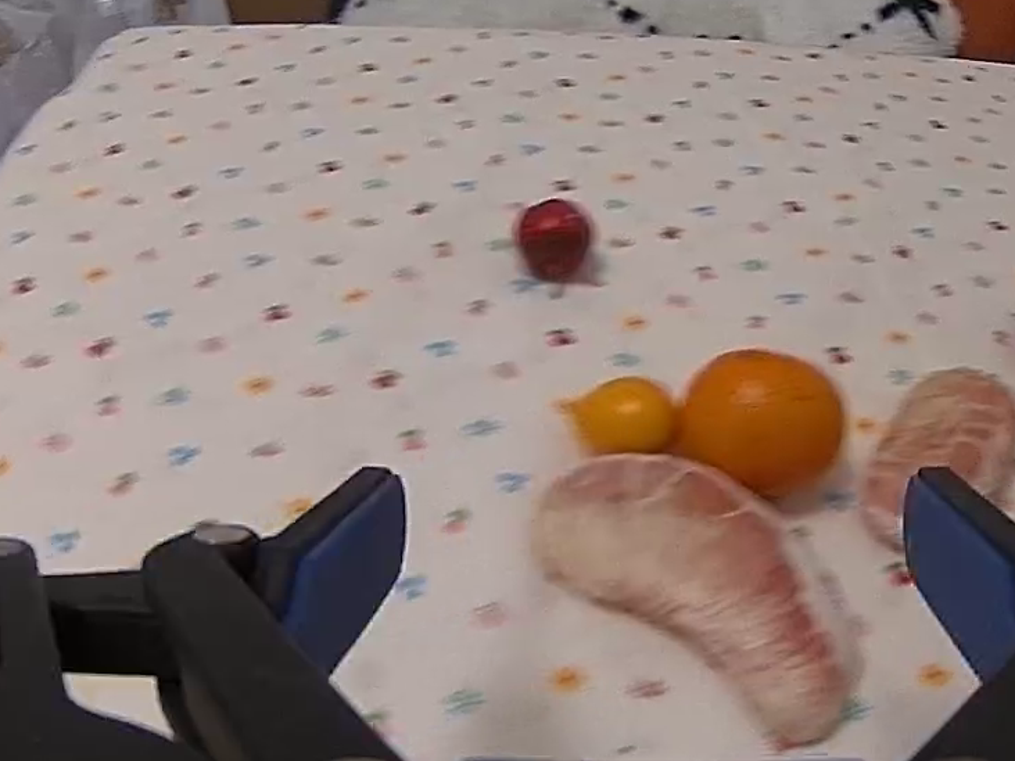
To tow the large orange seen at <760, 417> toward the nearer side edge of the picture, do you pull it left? no
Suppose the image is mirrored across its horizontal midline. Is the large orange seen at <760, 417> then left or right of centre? right
